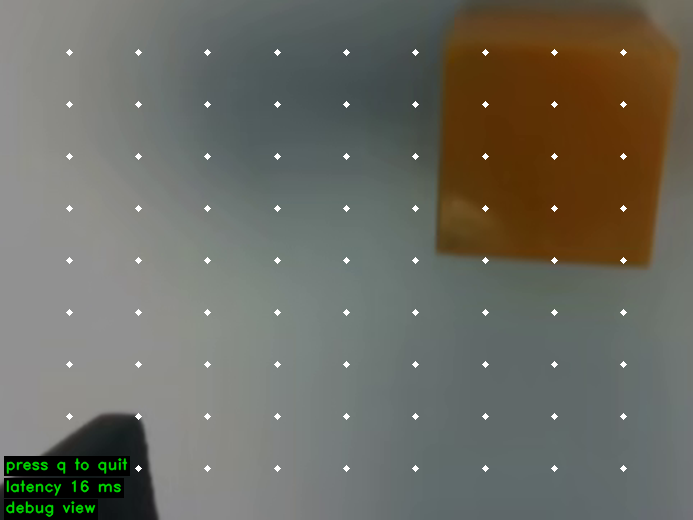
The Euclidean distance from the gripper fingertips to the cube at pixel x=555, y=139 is 5.2 cm.
